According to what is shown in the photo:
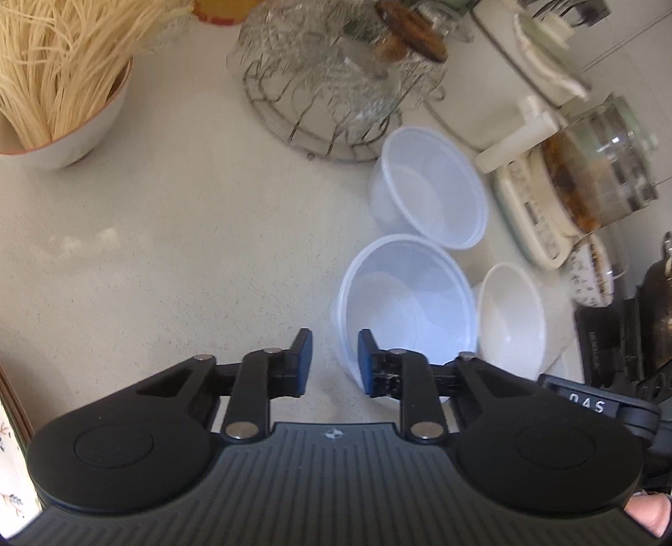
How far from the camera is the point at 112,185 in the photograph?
0.18m

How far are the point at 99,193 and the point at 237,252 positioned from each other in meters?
0.11

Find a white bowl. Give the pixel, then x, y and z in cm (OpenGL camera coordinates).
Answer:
(510,313), at (18.3, -5.2, -29.3)

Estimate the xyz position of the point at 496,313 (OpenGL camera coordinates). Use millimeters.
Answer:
(167, -52, -297)

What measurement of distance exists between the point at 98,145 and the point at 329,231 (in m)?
0.20

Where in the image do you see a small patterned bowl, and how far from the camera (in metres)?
(590,273), 0.350 metres

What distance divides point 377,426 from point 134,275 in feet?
0.59

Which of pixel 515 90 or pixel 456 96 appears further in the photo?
pixel 456 96

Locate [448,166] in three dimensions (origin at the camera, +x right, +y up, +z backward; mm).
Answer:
(111, 97, -289)

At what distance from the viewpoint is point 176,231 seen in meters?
0.19

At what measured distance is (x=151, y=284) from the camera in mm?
176

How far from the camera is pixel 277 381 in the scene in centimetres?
9.8

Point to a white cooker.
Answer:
[525, 63]

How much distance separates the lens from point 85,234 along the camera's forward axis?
6.33 inches

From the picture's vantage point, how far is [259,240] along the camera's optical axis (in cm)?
21.7

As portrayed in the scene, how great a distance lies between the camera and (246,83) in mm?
242

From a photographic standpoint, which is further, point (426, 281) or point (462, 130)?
point (462, 130)

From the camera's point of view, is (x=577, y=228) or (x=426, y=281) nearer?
(x=426, y=281)

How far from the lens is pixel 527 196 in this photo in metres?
0.35

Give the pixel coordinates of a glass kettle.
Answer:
[597,168]

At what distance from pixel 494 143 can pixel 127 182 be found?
0.40 m
